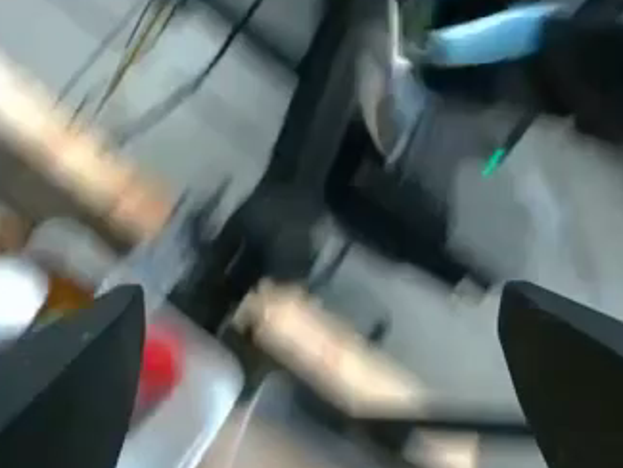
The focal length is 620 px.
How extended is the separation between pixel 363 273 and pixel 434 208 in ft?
5.151

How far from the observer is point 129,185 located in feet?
2.263

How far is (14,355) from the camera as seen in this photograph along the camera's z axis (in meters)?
0.076

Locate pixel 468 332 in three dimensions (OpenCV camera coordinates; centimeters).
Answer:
(67.8, 42.7, 278.7)

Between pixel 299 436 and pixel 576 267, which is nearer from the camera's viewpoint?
pixel 299 436

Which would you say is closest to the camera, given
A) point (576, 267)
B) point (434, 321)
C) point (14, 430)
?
point (14, 430)

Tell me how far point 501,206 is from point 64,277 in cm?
98.9

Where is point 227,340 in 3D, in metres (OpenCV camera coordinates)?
(-0.082, 0.102, 0.602)

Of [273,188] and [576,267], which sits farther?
[576,267]

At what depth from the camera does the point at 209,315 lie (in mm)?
561

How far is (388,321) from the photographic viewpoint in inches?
95.63

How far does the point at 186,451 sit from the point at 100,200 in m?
0.279

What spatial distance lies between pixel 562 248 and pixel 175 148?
7.892 ft

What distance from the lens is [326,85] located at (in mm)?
480

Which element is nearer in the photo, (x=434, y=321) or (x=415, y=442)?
(x=415, y=442)

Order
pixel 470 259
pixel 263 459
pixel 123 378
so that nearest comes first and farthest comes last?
pixel 123 378 → pixel 263 459 → pixel 470 259

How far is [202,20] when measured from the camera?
3.146 feet

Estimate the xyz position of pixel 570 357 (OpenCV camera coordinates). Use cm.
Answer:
(3.5, 1.7, 8.8)

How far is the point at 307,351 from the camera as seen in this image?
2.212 ft

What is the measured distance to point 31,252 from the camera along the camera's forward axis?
41.3cm

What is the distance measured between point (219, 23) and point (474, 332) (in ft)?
7.191

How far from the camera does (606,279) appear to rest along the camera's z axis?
3738 mm

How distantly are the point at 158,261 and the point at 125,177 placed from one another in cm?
14.7
